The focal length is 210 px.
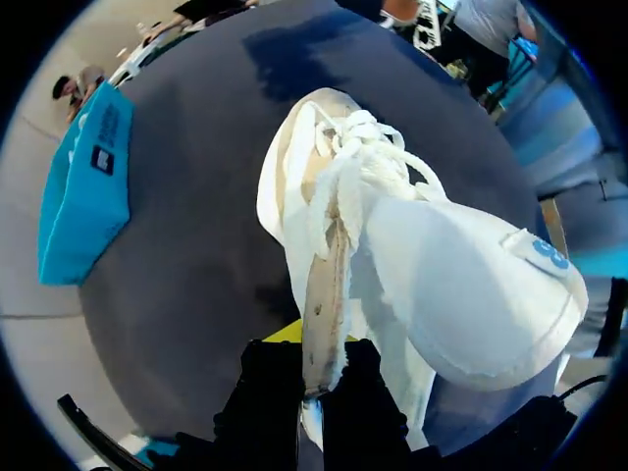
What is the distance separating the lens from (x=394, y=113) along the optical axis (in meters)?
0.232

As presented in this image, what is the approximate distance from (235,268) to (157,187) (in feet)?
0.627

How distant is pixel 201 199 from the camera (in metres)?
0.236

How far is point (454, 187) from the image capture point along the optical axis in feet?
0.696

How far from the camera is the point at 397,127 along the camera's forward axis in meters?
0.229

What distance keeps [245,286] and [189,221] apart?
11.4 cm

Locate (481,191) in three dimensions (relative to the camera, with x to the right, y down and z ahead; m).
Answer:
(0.231, -0.066, 0.208)

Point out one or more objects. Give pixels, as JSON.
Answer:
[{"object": "tongue", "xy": [461, 286]}]

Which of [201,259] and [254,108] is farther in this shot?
[254,108]

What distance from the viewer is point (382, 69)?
248 mm

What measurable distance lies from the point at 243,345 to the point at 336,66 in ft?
1.417

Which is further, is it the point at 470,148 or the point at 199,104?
the point at 199,104

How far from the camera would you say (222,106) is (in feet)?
0.845

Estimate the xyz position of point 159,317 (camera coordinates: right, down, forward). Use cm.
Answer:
(-21.6, 10.9, 22.0)

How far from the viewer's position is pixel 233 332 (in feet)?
0.693

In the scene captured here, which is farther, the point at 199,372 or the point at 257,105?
the point at 257,105

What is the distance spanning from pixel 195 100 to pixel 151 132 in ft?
0.357

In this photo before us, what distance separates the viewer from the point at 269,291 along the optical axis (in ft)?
0.703
